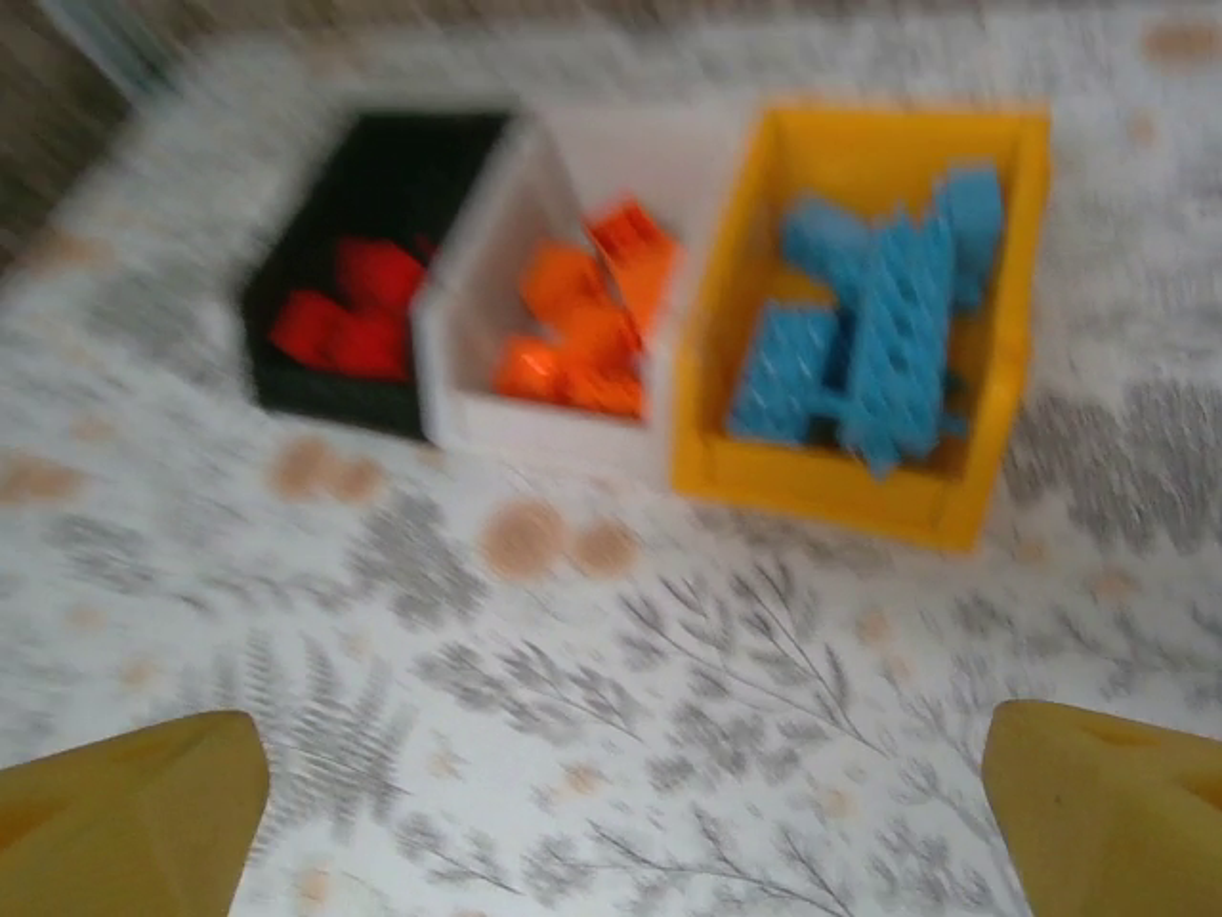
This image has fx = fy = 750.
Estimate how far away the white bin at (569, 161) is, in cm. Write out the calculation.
True span ≈ 18.0 cm
Edge pixels: (526, 460), (607, 104)
Span in pixels = sqrt((607 - 526)^2 + (460 - 104)^2) = 365 px
Depth = focal length * true span / span in pixels = 750 * 18.0 / 365 = 37.0 cm
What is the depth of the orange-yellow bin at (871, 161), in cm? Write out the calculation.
True span ≈ 17.8 cm
Edge pixels: (819, 517), (906, 110)
Span in pixels = sqrt((906 - 819)^2 + (517 - 110)^2) = 416 px
Depth = focal length * true span / span in pixels = 750 * 17.8 / 416 = 32.1 cm
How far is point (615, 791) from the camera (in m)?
0.292
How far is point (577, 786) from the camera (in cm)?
29.7
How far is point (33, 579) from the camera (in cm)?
42.7
